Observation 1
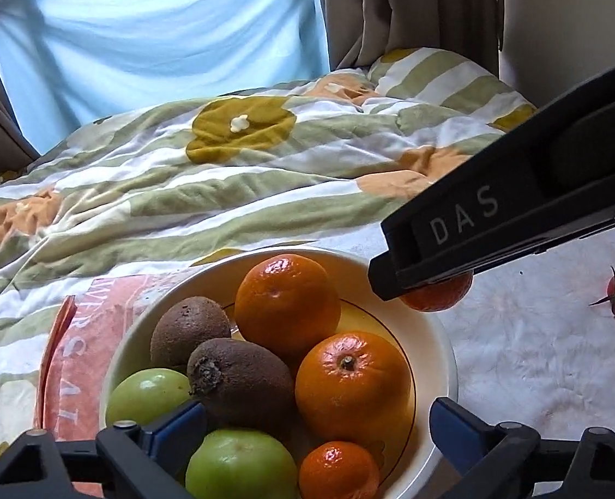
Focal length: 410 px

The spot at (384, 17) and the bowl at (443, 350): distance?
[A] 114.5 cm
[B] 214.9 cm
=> [A] 114.5 cm
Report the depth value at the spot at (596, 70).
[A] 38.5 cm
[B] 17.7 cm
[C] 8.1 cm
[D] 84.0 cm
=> [D] 84.0 cm
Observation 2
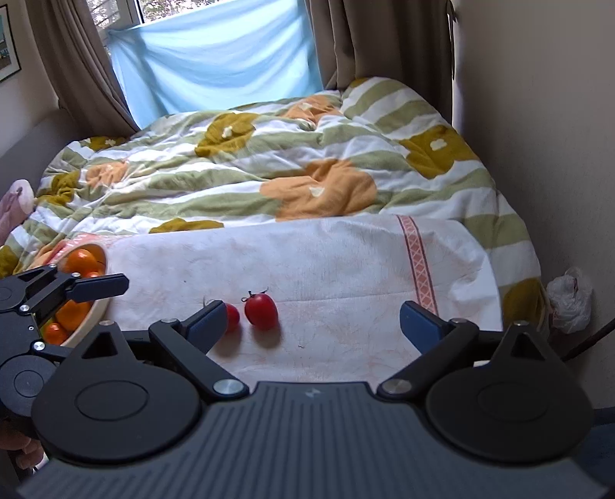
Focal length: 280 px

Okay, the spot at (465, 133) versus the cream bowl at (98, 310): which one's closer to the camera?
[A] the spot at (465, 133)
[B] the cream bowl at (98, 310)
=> [B] the cream bowl at (98, 310)
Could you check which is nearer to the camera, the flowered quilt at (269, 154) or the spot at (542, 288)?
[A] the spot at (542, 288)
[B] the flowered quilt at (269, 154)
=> [A] the spot at (542, 288)
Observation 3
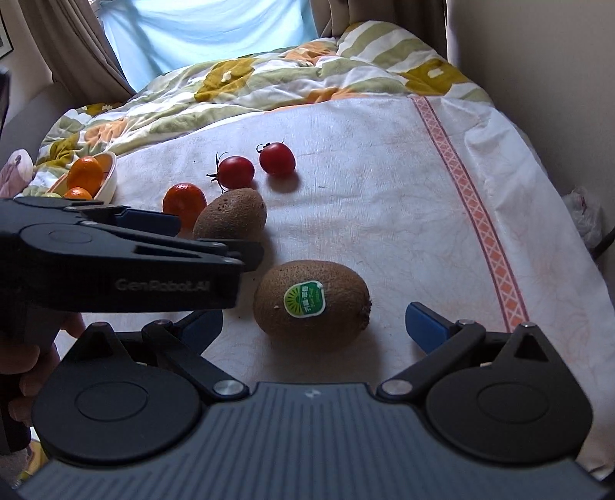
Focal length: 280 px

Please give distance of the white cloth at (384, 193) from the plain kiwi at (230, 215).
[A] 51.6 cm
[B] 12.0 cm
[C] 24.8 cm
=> [B] 12.0 cm
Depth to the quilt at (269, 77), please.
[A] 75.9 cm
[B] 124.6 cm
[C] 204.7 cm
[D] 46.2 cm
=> [A] 75.9 cm
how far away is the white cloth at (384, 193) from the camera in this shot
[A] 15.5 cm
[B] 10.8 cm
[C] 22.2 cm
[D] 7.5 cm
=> [C] 22.2 cm
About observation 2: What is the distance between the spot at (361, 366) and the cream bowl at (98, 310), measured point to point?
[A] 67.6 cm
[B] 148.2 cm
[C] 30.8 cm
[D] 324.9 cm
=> [C] 30.8 cm
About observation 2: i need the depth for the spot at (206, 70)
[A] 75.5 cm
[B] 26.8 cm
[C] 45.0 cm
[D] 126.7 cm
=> [D] 126.7 cm
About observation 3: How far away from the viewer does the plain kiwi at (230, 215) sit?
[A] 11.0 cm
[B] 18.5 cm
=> [B] 18.5 cm
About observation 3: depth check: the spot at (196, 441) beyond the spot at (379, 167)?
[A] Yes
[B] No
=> [B] No
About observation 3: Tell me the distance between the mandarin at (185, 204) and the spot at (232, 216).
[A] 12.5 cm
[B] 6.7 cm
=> [B] 6.7 cm
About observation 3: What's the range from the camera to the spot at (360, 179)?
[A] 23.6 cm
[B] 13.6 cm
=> [A] 23.6 cm
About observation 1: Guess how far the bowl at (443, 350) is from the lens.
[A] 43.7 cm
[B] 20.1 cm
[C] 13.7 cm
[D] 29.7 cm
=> [B] 20.1 cm
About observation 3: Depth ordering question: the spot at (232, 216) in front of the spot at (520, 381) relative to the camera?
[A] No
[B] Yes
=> [A] No
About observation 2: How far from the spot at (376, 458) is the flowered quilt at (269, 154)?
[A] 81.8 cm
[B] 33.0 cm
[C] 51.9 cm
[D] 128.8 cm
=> [A] 81.8 cm
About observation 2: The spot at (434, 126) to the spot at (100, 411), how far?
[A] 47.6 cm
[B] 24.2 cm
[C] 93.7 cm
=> [C] 93.7 cm
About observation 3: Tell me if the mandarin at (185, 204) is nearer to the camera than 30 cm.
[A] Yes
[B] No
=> [A] Yes
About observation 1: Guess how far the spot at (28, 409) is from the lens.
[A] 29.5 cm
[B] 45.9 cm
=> [B] 45.9 cm
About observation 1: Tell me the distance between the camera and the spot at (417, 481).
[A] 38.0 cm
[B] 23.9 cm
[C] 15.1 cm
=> [C] 15.1 cm
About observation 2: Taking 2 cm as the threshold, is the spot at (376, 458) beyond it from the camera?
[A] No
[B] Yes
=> [B] Yes
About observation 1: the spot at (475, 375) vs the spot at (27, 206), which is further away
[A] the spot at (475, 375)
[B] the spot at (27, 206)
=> [B] the spot at (27, 206)
